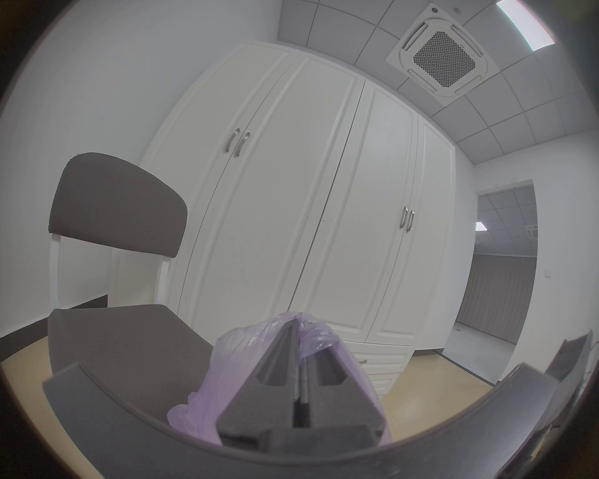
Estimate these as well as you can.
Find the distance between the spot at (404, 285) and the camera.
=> 673 mm from the camera.
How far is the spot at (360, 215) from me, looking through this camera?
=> About 624 mm.
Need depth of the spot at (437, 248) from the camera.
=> About 715 mm.
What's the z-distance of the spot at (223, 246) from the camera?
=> Around 534 mm.
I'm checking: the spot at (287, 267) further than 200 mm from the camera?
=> Yes.
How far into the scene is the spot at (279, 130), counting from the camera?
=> Close to 564 mm.
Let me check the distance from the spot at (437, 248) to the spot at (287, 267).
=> ~812 mm
